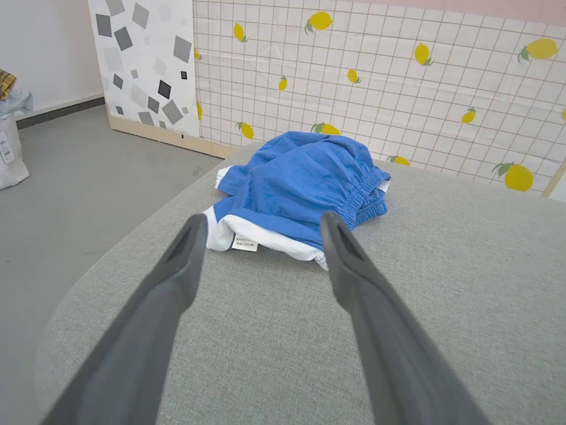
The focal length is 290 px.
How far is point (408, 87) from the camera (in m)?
0.853
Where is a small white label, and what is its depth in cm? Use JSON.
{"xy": [244, 242], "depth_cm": 28.4}
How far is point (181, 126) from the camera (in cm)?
127.5
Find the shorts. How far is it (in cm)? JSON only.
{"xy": [300, 182], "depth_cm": 30.8}
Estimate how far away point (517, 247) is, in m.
0.315
